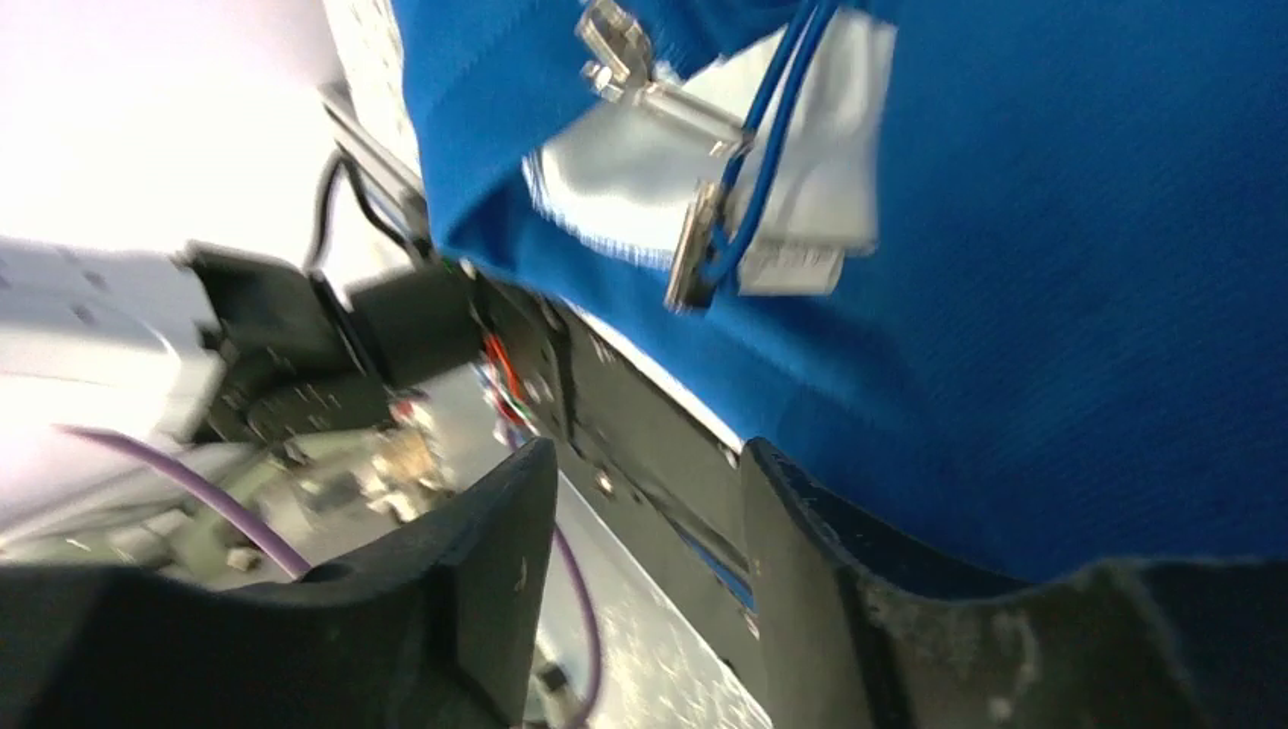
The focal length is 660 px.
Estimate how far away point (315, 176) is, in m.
0.577
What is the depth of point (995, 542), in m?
0.125
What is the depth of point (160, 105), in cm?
48.6
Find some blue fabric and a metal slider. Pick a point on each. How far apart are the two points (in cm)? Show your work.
Blue fabric: at (1025, 388), depth ≈ 10.9 cm
Metal slider: at (690, 295), depth ≈ 12.5 cm
Difference across the image ≈ 5.8 cm
Depth difference = 12.5 − 10.9 = 1.6 cm
Distance = √(difference across the image² + depth difference²) = √(5.8² + 1.6²) = 6.0 cm
